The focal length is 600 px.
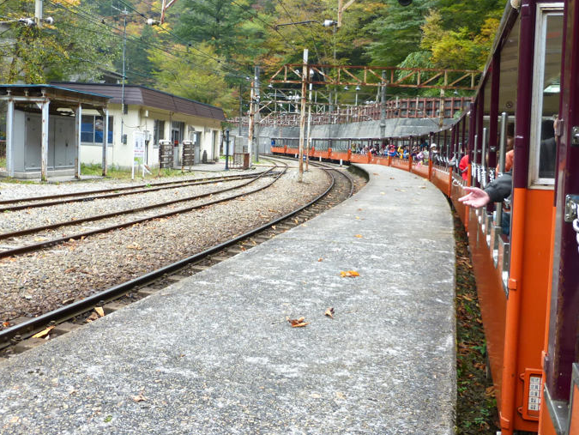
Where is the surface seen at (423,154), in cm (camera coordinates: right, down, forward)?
(677, -321, 2992)

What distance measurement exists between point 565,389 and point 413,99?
44896 millimetres

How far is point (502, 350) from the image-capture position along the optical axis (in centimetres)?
350

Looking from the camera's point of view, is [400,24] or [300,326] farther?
[400,24]

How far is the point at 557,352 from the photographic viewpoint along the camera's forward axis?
6.85ft

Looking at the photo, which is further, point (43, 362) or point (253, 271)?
point (253, 271)

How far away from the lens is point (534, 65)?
3073 millimetres

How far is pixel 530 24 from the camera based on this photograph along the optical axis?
119 inches

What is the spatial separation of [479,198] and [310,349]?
1.93 metres

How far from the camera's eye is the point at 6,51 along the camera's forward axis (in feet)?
109

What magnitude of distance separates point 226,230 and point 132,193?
7487 millimetres

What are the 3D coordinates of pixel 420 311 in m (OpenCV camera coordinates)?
(1.26, 0.90, 5.75)

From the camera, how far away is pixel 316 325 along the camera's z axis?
5.24m

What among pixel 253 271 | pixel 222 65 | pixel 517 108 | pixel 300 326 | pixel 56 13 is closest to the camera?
pixel 517 108

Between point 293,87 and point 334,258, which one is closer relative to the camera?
point 334,258

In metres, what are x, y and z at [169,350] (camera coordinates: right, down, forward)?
(-0.89, 0.99, 4.52)

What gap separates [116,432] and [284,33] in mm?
57803

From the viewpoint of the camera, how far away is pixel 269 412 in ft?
11.6

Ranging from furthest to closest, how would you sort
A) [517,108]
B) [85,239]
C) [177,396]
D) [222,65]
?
1. [222,65]
2. [85,239]
3. [177,396]
4. [517,108]

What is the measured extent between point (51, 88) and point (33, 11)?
55.1ft

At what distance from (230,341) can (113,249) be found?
4.84 meters

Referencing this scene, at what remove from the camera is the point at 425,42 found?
37395 millimetres

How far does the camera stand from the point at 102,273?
298 inches
